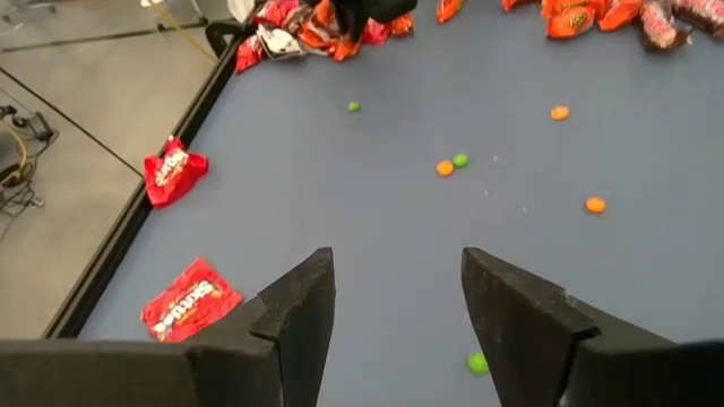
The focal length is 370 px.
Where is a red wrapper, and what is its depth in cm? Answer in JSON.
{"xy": [174, 170], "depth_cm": 42.3}
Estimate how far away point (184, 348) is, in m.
0.04
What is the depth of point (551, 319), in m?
0.06
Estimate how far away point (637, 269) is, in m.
0.27
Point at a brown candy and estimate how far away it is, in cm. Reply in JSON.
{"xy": [664, 37], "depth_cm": 37.7}
